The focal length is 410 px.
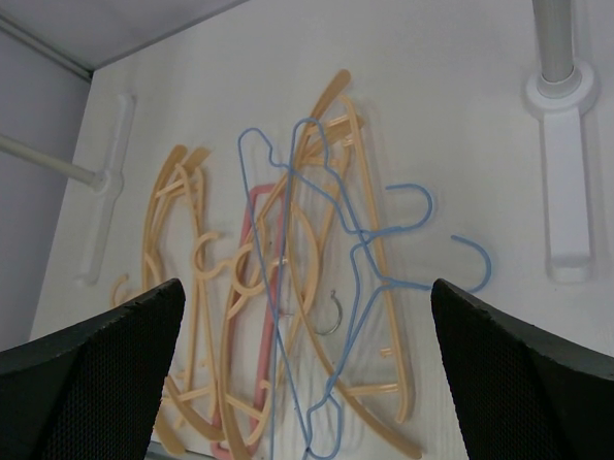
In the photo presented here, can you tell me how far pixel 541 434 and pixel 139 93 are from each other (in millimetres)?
870

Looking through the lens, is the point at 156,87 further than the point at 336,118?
Yes

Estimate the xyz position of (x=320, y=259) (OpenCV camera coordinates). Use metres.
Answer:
(0.016, 0.034, 0.467)

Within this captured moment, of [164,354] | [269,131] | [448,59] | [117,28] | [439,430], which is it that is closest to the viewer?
[164,354]

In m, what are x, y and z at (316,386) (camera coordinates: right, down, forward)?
(0.010, 0.171, 0.441)

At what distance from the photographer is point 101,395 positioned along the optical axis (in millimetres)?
92

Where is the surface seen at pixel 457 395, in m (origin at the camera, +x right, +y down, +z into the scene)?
(0.046, 0.051, 0.122)

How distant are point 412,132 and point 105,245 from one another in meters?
0.56

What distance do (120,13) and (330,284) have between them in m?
0.71

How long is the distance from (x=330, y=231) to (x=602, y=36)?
34.0 cm

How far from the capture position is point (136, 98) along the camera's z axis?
2.625ft

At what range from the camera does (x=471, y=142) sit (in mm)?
428

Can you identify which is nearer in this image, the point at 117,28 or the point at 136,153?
the point at 136,153

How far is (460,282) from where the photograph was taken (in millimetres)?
394

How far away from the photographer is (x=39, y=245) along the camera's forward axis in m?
0.85

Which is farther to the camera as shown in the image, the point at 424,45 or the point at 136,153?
the point at 136,153

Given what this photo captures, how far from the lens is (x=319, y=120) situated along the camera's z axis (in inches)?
21.04

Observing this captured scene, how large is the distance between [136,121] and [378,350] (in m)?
0.63

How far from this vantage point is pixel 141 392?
0.370ft

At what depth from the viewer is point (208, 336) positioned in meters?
0.53

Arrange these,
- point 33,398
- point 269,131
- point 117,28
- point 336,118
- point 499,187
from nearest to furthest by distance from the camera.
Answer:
point 33,398, point 499,187, point 336,118, point 269,131, point 117,28

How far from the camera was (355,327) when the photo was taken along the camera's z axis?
438mm

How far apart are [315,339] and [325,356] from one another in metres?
0.02
